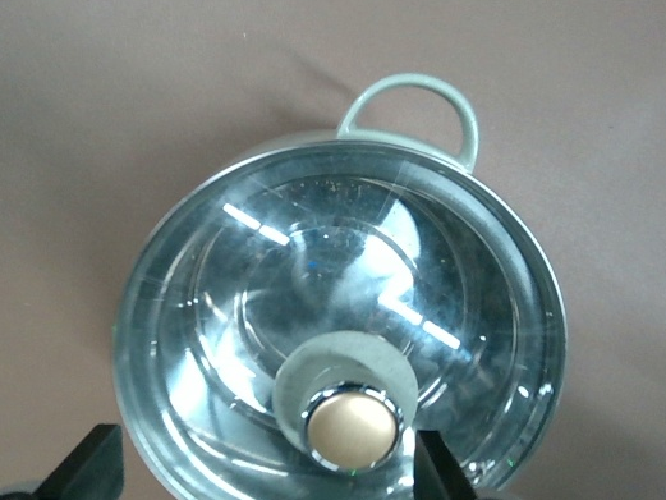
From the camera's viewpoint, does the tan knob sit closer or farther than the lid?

Closer.

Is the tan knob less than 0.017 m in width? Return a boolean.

False

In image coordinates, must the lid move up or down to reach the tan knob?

Down.

